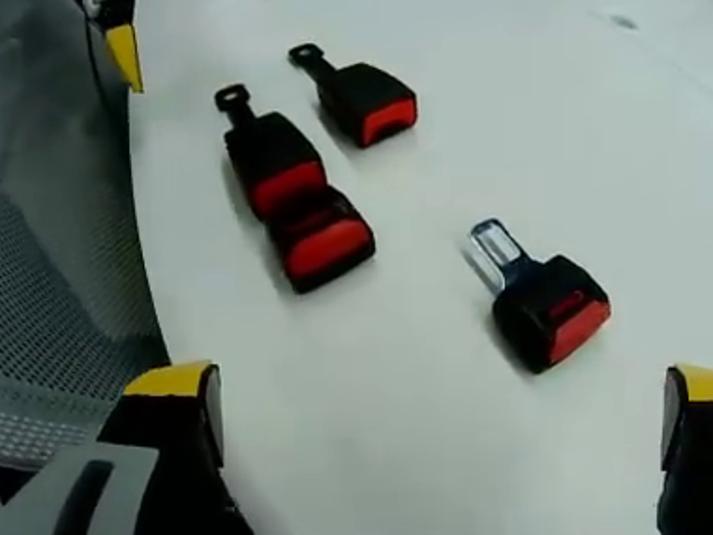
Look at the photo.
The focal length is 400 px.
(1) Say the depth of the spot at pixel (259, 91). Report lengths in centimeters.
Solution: 32.2 cm
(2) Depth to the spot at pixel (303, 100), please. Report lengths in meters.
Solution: 0.314 m
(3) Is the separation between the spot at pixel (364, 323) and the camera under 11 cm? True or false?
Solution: false
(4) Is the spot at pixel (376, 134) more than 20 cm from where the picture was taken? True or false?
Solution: true
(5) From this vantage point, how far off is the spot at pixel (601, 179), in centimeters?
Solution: 25.9 cm
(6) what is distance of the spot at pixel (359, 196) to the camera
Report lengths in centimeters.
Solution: 25.8 cm
